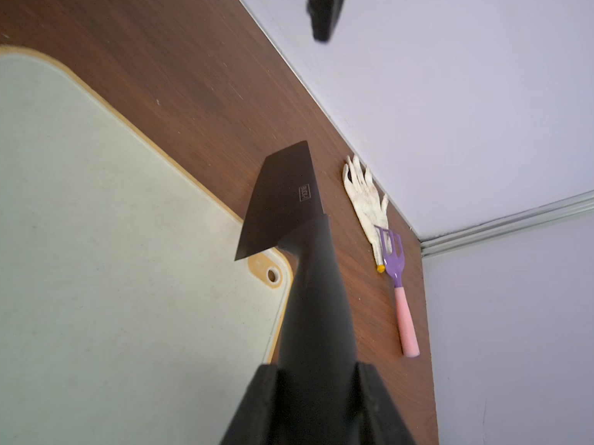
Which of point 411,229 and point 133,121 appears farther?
point 411,229

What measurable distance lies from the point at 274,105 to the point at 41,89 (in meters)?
0.283

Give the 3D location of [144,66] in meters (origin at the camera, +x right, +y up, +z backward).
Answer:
(-0.149, 0.142, -0.257)

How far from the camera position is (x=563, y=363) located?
1.480 ft

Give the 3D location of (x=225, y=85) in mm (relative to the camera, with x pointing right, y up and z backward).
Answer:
(-93, 168, -342)

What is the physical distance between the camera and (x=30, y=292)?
0.145 metres

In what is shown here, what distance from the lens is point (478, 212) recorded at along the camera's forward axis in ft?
2.088

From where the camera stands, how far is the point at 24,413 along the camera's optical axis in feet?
0.430

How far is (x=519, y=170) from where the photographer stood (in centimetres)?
54.5

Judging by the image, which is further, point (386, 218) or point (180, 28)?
point (386, 218)

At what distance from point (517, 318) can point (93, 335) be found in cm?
71.5

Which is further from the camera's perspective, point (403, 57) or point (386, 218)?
point (386, 218)

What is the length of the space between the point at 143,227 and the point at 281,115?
0.947 feet

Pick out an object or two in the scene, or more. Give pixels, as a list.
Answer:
- knife [286, 200]

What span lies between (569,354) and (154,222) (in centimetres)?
69.3

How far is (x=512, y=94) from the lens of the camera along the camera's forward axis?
1.456 ft

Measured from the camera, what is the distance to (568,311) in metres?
0.493

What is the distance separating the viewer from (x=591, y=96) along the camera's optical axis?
0.427m
